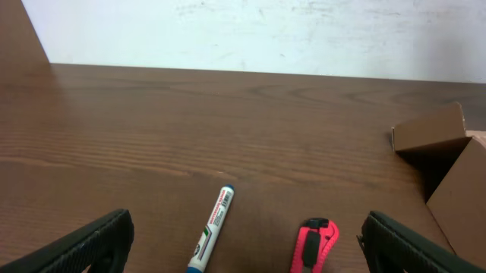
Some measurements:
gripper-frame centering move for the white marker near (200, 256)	left 3.9 centimeters and down 12.0 centimeters
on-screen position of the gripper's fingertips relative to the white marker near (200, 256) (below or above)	above
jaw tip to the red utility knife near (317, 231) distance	17.6 centimeters
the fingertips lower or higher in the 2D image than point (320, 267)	higher
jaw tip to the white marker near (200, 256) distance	14.9 centimeters
